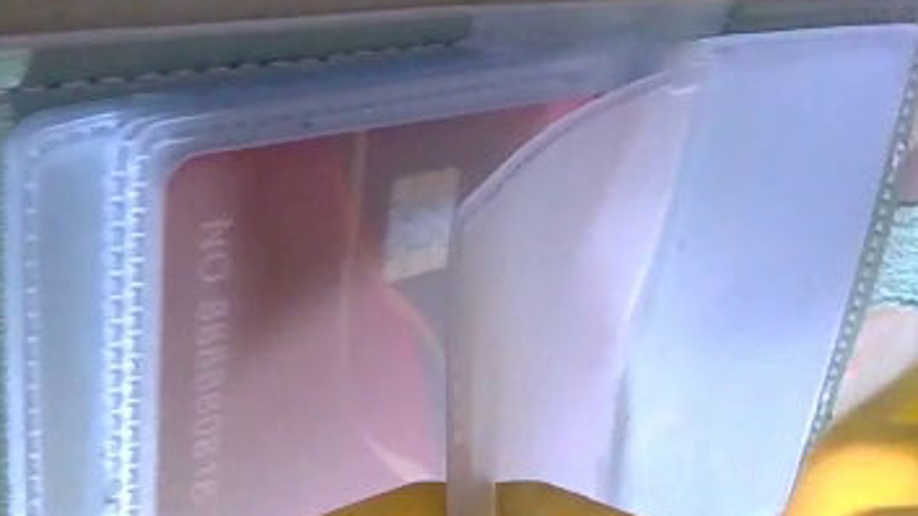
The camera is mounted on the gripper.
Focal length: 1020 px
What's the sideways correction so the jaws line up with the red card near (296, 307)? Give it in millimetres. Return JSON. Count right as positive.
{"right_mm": -16}
